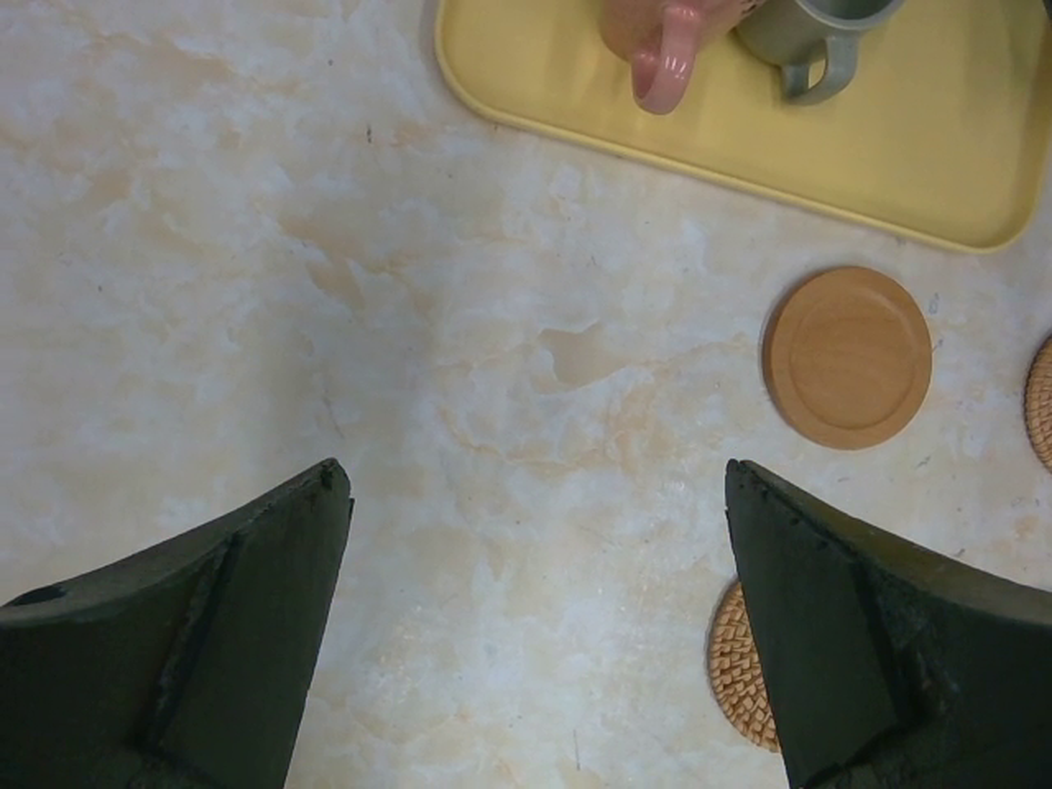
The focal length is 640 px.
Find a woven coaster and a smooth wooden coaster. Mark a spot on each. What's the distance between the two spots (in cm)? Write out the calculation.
Woven coaster: at (735, 678), depth ≈ 31.1 cm
Smooth wooden coaster: at (848, 341), depth ≈ 31.4 cm
Offset across the image ≈ 17.4 cm
Depth offset = 31.4 - 31.1 = 0.3 cm
Total distance = √(offset across the image² + depth offset²) = √(17.4² + 0.3²) = 17.4 cm
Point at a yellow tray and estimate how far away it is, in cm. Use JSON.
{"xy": [929, 152], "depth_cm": 32.2}
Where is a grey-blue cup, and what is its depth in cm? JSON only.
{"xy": [794, 33], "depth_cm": 26.8}
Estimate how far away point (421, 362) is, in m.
0.286
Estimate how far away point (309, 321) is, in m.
0.277
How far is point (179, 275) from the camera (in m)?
0.268
